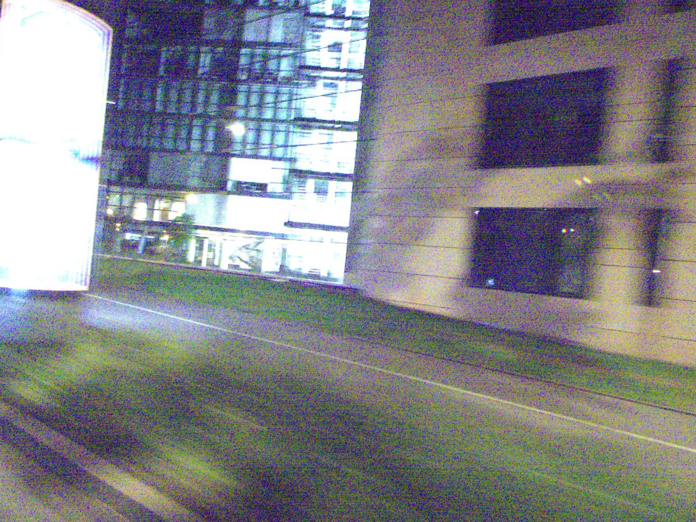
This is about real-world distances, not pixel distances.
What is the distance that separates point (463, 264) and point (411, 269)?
5.16 feet

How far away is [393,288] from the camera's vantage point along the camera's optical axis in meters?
13.6

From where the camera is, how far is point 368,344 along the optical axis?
8.03 m

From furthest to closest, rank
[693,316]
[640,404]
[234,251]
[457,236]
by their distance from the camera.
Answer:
[234,251]
[457,236]
[693,316]
[640,404]

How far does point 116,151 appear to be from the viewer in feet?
138

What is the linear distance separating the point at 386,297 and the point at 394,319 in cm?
445

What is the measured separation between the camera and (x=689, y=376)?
7043mm

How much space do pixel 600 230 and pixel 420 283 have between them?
15.8 ft

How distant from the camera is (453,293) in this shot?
12.7 meters

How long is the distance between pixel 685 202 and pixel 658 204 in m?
0.48

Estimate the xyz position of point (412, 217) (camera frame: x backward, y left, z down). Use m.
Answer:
(-13.50, -1.99, -1.28)

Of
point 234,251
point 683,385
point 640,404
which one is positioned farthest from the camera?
point 234,251

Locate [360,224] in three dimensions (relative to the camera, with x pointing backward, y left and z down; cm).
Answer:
(-1693, -48, -137)

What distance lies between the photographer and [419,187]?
13.5 m

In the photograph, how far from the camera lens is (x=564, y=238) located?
13.5 m

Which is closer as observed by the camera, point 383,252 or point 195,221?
point 383,252

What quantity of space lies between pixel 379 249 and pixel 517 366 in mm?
7220

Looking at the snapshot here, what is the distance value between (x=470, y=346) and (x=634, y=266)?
18.3ft

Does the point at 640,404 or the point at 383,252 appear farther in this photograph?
the point at 383,252

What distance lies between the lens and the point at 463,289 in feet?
41.4

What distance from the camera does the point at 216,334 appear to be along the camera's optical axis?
736cm

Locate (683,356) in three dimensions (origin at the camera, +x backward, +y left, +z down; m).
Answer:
(-10.11, -7.58, 2.10)

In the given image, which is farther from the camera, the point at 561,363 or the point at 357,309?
the point at 357,309
